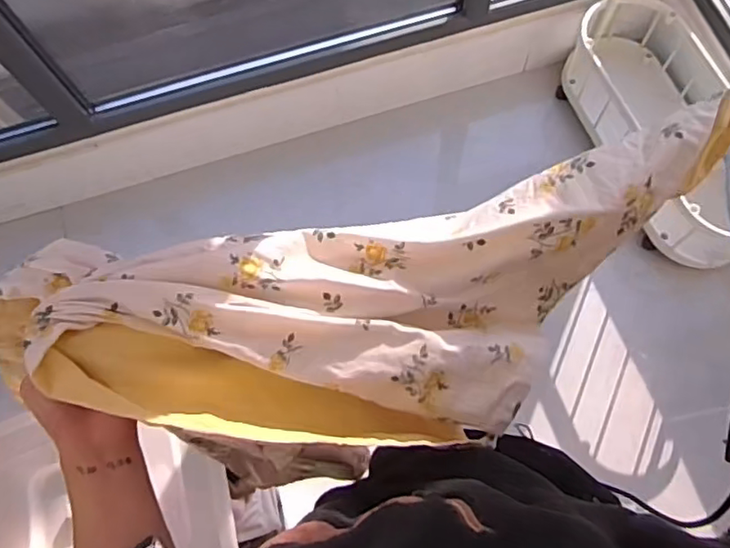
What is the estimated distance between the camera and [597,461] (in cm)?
148.4

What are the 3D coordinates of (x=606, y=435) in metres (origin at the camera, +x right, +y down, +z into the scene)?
(0.614, 0.407, 1.496)

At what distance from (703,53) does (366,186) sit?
107.8 cm

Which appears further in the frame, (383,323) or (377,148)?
(377,148)

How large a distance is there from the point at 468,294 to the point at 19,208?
1.846 meters

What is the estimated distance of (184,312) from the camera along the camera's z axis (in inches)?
17.89

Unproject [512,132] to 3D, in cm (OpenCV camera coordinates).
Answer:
(49.2, -47.3, 194.3)

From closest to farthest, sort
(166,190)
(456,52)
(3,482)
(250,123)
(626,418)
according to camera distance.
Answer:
(3,482) → (626,418) → (456,52) → (166,190) → (250,123)

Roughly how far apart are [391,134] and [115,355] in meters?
1.630

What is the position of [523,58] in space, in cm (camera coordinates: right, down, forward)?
(47.5, -64.6, 173.6)

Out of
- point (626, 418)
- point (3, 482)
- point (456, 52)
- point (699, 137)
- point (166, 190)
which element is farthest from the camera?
point (166, 190)

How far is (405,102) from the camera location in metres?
1.874

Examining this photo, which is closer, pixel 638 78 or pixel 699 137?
pixel 699 137

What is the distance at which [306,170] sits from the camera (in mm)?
1955

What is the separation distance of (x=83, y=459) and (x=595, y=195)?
443 millimetres

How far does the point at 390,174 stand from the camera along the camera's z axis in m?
2.064

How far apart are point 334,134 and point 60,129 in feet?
2.609

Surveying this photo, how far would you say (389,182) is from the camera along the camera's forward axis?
2.081 m

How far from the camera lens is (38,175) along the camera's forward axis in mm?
1891

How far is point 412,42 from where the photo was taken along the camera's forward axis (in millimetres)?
1611

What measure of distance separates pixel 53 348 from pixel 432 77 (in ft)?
5.188

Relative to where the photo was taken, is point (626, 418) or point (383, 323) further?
point (626, 418)

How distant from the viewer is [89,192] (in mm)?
2033
